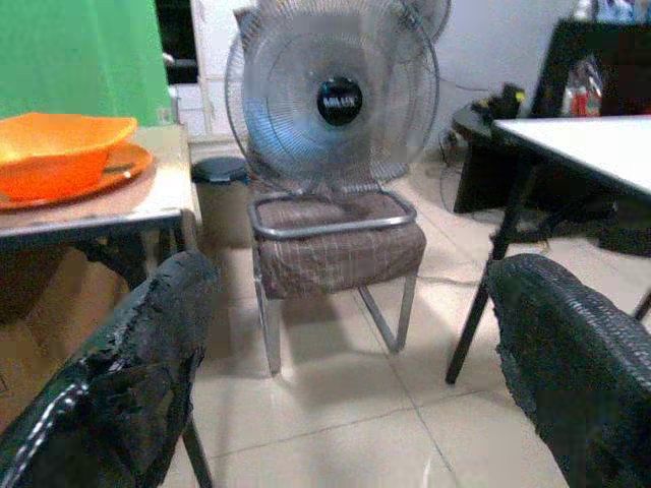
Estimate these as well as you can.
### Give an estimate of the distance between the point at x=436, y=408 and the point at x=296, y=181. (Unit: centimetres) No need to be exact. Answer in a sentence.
The actual distance between the point at x=436, y=408 and the point at x=296, y=181 is close to 63 cm.

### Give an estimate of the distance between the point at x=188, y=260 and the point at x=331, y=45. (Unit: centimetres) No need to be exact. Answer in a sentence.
The actual distance between the point at x=188, y=260 and the point at x=331, y=45 is close to 80 cm.

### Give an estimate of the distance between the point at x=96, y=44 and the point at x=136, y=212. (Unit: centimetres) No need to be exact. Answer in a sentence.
The actual distance between the point at x=96, y=44 and the point at x=136, y=212 is close to 36 cm.

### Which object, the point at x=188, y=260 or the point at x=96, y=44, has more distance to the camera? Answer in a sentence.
Looking at the point at x=188, y=260 and the point at x=96, y=44, the one further back is the point at x=96, y=44.

